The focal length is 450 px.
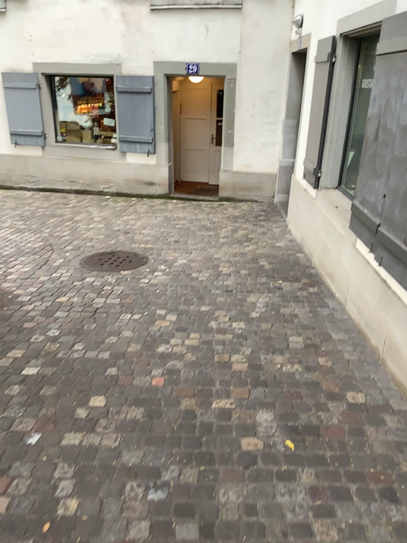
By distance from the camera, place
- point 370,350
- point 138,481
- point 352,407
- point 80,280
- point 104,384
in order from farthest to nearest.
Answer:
point 80,280, point 370,350, point 104,384, point 352,407, point 138,481

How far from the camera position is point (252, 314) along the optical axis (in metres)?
3.56

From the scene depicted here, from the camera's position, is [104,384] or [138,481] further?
[104,384]

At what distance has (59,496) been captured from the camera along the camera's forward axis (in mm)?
1883

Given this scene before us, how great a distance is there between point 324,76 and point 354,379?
132 inches

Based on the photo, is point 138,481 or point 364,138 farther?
point 364,138

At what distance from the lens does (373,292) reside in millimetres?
3051

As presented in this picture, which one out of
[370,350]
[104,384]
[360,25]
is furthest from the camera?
[360,25]

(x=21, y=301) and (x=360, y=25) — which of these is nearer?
(x=360, y=25)

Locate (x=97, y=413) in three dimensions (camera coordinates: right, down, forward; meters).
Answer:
(-0.56, 0.79, 2.39)

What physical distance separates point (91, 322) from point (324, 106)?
10.6 ft

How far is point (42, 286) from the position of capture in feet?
13.7

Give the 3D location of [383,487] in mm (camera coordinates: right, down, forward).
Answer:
(762, 935, 1897)

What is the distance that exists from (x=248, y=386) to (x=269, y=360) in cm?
33

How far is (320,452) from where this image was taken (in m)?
2.09

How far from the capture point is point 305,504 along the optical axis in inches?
71.5

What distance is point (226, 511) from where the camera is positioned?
1.79m

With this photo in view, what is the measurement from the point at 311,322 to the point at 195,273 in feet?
4.57

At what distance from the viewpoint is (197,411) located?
2.41 meters

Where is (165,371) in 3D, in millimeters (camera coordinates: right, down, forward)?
(-231, 654, 2793)

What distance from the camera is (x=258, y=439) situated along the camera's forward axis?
7.18 feet

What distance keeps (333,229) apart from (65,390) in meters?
2.62

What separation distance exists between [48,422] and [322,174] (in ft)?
11.9
